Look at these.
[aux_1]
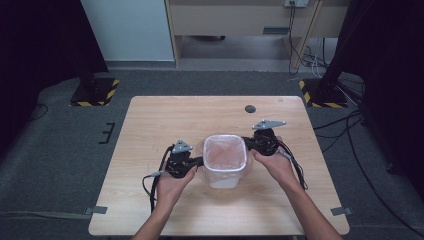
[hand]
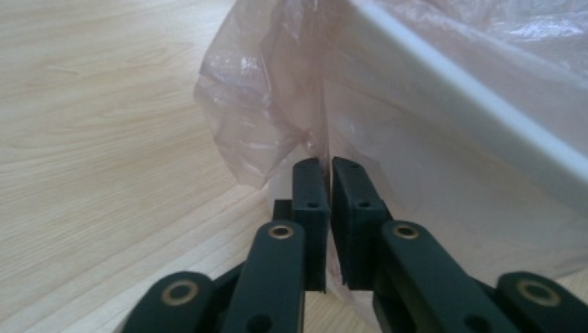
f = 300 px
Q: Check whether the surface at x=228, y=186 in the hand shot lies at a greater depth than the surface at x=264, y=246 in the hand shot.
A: yes
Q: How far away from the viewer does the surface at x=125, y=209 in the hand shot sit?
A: 7.3 inches
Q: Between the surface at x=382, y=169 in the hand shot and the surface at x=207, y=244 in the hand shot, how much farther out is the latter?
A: 2.1 inches
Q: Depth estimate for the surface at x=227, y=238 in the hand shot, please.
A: 7.4 inches
